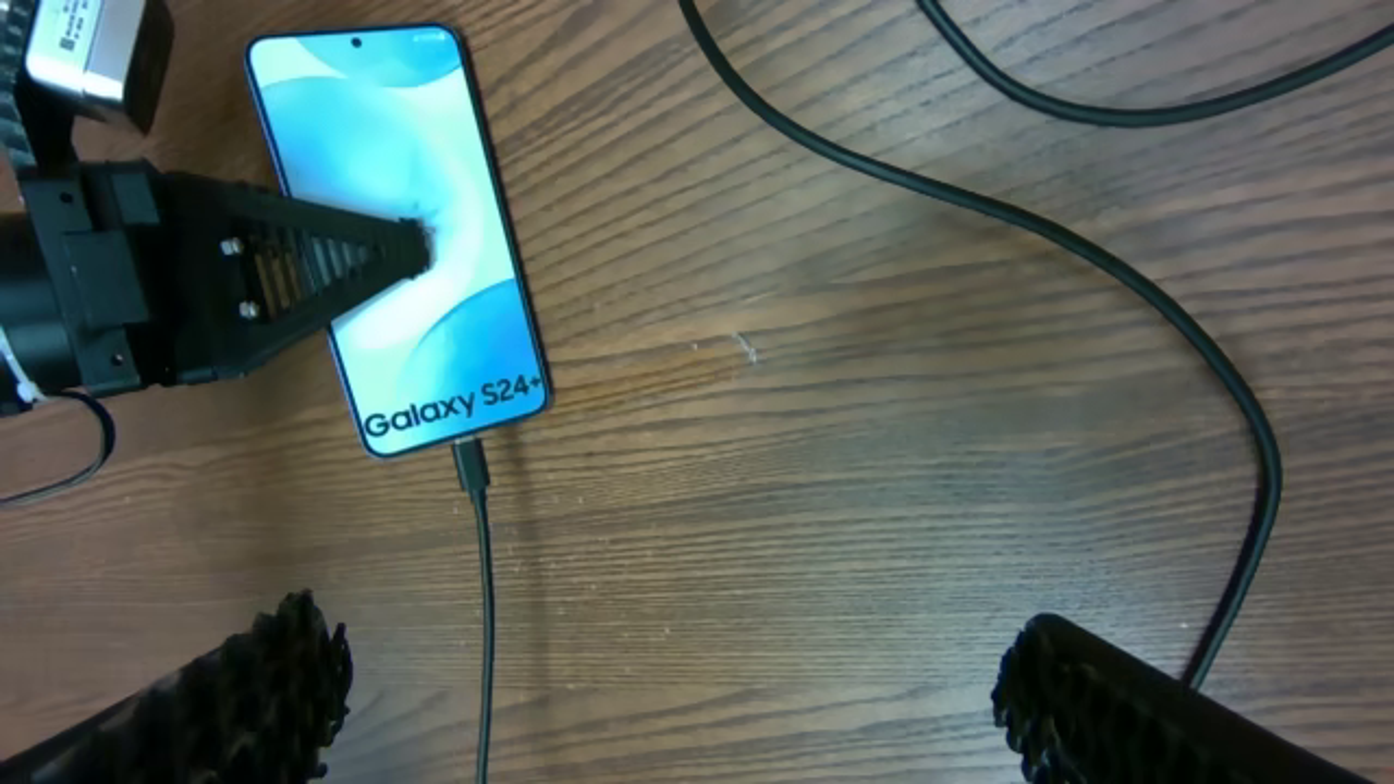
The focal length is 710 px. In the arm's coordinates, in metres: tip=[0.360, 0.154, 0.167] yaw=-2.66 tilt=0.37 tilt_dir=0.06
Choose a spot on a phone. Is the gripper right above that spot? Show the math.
Phone: at (364, 94)
Going straight down, the gripper lands at: (859, 360)
Gap right in the image ≈ -0.186 m
Gap up in the image ≈ 0.093 m
Image right, in the arm's axes = (cos(yaw), sin(yaw)) = (cos(-2.66), sin(-2.66)) = (-0.886, -0.463)
Image up, in the arm's axes = (-sin(yaw), cos(yaw)) = (0.463, -0.886)
Move = gap right * image right + gap up * image up = -0.186 * (-0.886, -0.463) + 0.093 * (0.463, -0.886) = (0.208, 0.004) m
New position = tip + move = (0.360, 0.154) + (0.208, 0.004) = (0.568, 0.158) m
Length of the move = sqrt(0.208^2 + 0.004^2) = 0.208 m
Lined up (within 0.02 m)? 0.208 >= 0.02, so no
